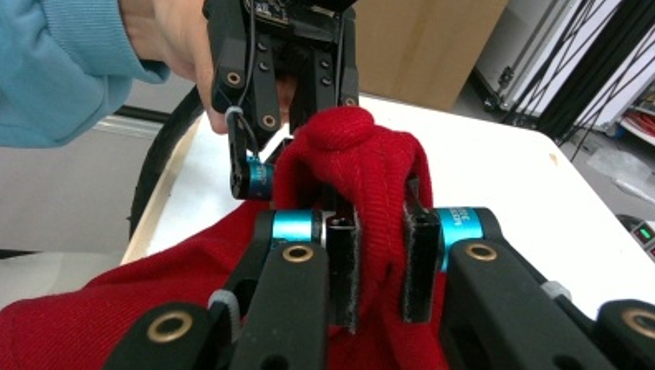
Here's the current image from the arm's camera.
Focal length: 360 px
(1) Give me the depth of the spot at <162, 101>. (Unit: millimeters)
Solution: roughly 1567 mm
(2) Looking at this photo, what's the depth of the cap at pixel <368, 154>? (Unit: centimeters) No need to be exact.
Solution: roughly 9 cm
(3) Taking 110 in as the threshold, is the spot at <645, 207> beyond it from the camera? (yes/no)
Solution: no
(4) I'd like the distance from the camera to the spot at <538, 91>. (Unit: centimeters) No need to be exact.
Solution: roughly 112 cm
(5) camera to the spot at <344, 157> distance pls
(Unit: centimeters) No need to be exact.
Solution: roughly 9 cm
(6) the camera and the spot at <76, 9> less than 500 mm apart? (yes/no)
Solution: yes
